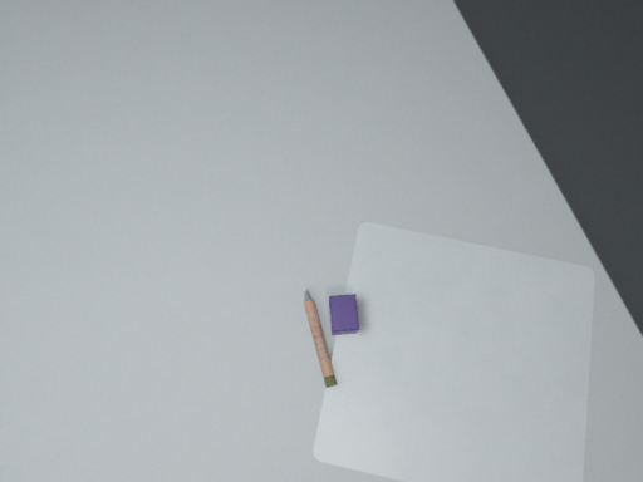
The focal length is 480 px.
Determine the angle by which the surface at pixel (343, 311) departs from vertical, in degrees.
Roughly 90 degrees
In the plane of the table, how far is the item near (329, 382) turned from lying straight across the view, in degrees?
Roughly 75 degrees
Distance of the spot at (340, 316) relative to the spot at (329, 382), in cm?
Roughly 7 cm
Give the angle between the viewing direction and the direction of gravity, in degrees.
Roughly 16 degrees
